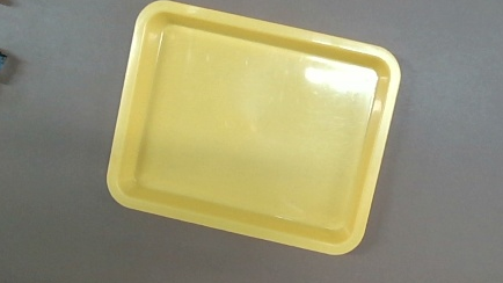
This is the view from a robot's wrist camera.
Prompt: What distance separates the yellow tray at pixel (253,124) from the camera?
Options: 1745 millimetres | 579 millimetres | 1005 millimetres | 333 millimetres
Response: 579 millimetres

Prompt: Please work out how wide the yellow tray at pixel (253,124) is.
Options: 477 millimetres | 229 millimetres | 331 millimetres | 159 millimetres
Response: 331 millimetres

